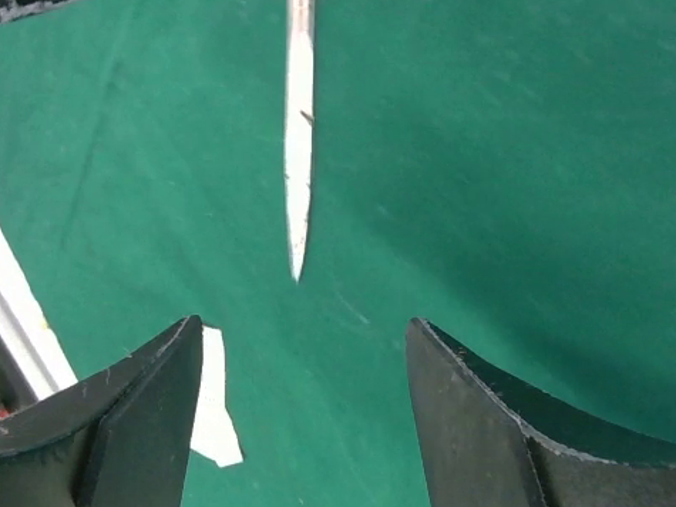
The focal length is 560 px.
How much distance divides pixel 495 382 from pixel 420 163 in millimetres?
95

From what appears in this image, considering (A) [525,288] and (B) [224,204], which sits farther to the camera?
(B) [224,204]

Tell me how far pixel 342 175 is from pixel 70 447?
0.482ft

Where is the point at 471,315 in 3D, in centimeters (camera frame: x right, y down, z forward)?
(4.2, 1.9, 17.7)

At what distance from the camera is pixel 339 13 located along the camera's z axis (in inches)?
7.43

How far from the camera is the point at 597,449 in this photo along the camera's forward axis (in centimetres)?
6.7

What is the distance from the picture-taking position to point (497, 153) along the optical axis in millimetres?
163

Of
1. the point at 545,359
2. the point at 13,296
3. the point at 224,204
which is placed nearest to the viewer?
the point at 545,359

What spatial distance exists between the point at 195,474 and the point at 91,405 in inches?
9.47

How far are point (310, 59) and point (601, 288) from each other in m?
0.12

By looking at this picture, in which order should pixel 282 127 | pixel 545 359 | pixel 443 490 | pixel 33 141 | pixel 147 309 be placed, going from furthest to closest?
pixel 33 141, pixel 147 309, pixel 282 127, pixel 545 359, pixel 443 490

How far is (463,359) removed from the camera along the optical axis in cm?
11.3

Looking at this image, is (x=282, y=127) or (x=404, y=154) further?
(x=282, y=127)

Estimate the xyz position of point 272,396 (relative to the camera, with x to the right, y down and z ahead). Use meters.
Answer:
(-0.029, 0.063, 0.246)

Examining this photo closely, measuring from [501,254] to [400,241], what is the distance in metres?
0.04

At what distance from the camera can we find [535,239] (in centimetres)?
16.0

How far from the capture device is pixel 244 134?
0.750 feet

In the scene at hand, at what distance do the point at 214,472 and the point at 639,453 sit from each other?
26.1 centimetres

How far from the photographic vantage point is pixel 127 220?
0.30 meters

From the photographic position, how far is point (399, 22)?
0.17 meters

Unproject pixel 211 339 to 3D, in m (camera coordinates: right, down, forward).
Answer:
(-0.062, 0.042, 0.268)

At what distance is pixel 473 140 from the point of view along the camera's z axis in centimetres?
16.7

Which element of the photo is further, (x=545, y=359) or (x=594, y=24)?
(x=545, y=359)
